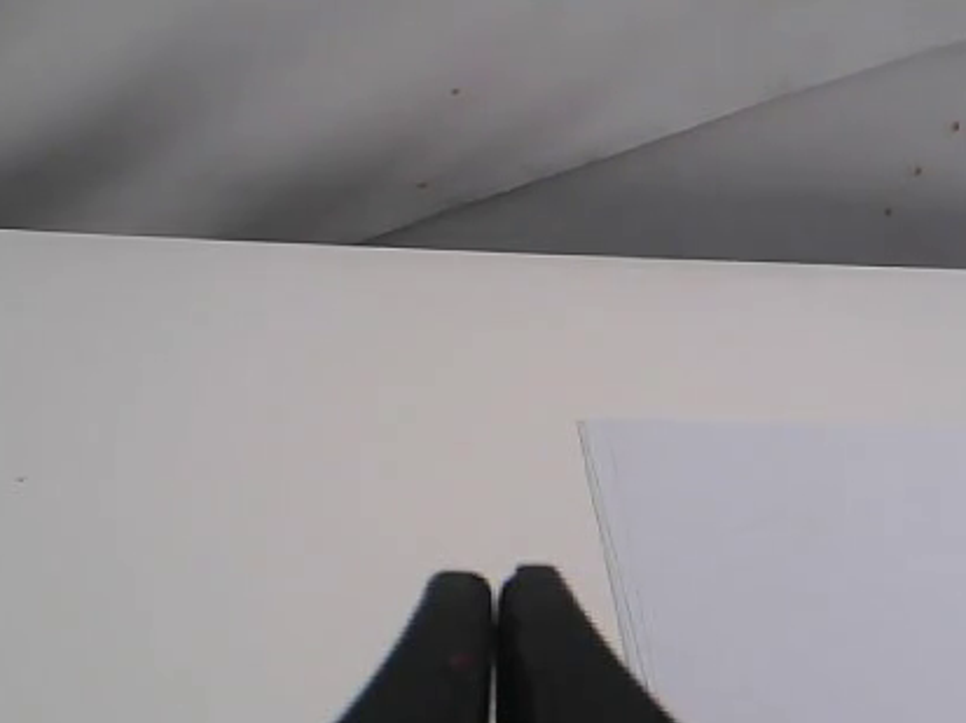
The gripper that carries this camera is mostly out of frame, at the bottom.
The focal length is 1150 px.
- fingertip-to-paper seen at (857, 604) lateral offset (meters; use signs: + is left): -0.14
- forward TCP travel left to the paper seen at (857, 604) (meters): 0.28
